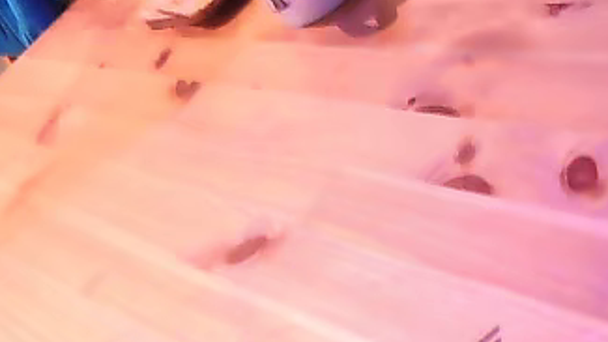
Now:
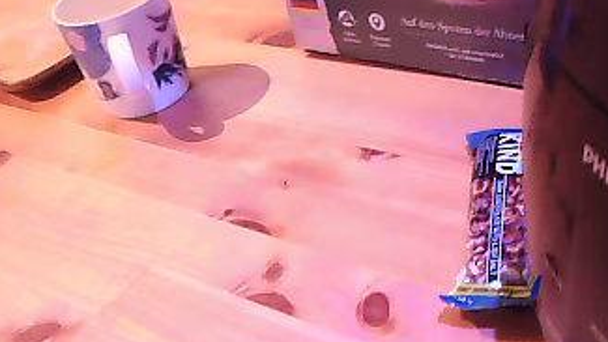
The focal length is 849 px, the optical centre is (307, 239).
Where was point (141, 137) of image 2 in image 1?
[317, 42]
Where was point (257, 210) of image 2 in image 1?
[441, 93]
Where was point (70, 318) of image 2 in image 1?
[274, 230]
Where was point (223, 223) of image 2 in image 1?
[409, 113]
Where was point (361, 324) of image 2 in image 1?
[568, 192]
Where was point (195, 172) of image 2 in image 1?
[375, 66]
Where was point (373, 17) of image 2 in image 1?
out of view
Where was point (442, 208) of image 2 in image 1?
out of view
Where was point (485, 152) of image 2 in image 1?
out of view
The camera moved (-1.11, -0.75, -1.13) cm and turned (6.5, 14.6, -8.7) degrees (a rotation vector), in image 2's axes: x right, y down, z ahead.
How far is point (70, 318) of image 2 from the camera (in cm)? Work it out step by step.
Same point in image 1: (274, 230)
Lens distortion: small
Corrected for the turn = (274, 230) rotated by (-6.5, -14.6, 8.7) degrees = (44, 306)
Disparity in x = 44 - 70 = -26 px
Pixels from centre = 44 - 307 = -263 px
Depth = (focal length * move right - pixels from centre * move ahead) / disparity = (849 * (-1.11) - (-263) * (-1.13)) / (-26) = (-942.39 - 297.19) / (-26) = -1239.58 / (-26) = 47.7 cm
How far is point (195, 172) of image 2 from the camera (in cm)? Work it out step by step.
Same point in image 1: (375, 66)
Lens distortion: small
Corrected for the turn = (375, 66) rotated by (-6.5, -14.6, 8.7) degrees = (176, 159)
Disparity in x = 176 - 195 = -19 px
Pixels from centre = 176 - 307 = -131 px
Depth = (focal length * move right - pixels from centre * move ahead) / disparity = (849 * (-1.11) - (-131) * (-1.13)) / (-19) = (-942.39 - 148.03) / (-19) = -1090.42 / (-19) = 57.4 cm
